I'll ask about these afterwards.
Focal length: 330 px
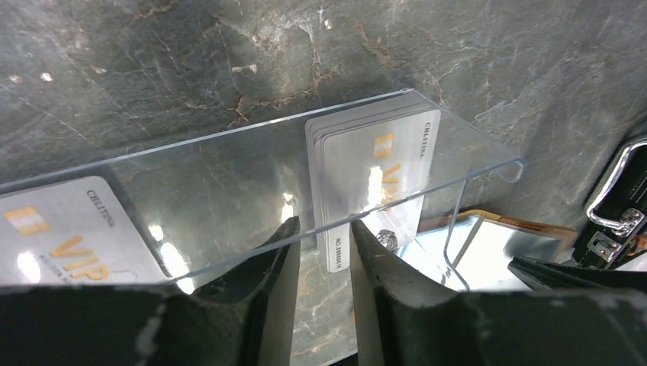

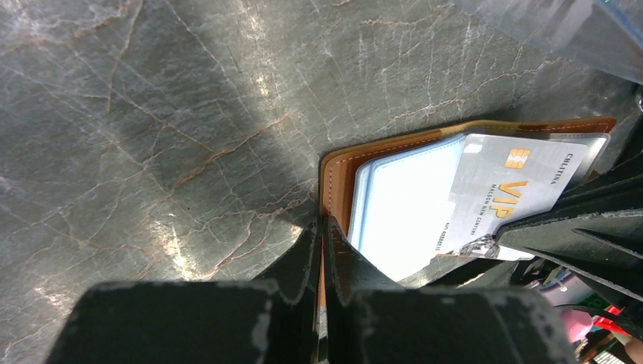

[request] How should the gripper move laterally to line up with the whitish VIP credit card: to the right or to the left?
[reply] Right
